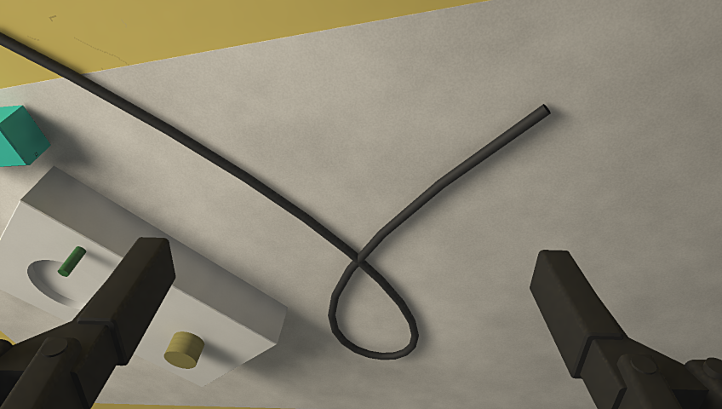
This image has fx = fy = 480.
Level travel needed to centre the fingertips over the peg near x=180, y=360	7.5in
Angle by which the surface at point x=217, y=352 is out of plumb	90 degrees
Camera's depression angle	47 degrees
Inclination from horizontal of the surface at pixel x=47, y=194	90 degrees
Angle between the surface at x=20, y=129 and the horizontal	90 degrees
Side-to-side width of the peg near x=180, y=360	0.8in
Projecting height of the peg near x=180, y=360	0.5in
